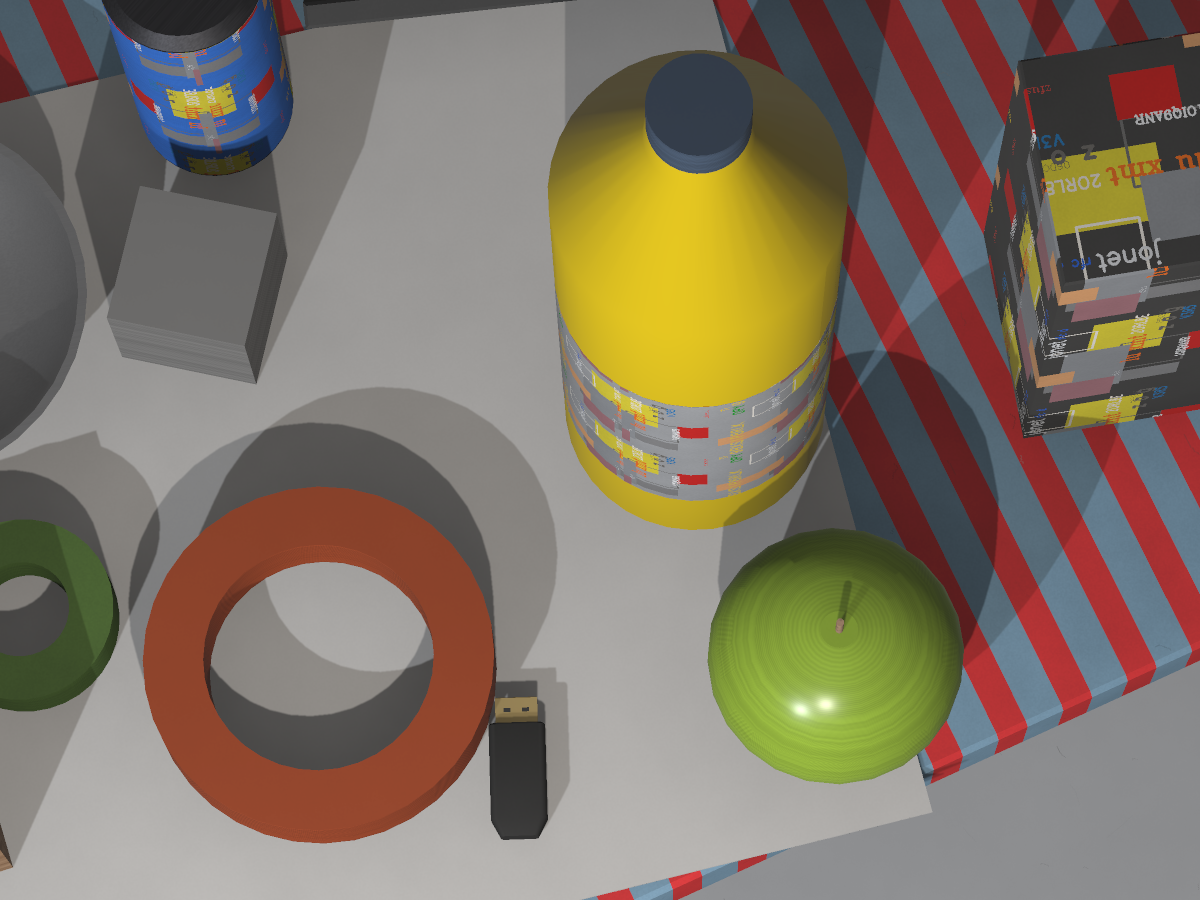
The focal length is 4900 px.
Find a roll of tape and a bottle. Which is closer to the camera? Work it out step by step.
Roll of tape: at (271, 550), depth ≈ 162.3 cm
Bottle: at (696, 284), depth ≈ 140.7 cm
Compare the depths: 140.7 < 162.3
Closer to the camera: bottle
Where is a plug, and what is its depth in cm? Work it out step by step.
Location: (518, 769)
Edge pixels: (515, 697), (519, 838)
Span in pixels = √((519 - 515)² + (838 - 697)²) = 141 px
Real span ≈ 4.7 cm
Distance = focal length × real span / span in pixels = 4900 × 4.7 / 141 = 163.3 cm
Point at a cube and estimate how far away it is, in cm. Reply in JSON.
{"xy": [197, 284], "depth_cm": 162.3}
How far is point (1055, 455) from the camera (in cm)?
165.3
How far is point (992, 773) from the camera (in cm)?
244.6
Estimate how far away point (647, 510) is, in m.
1.63
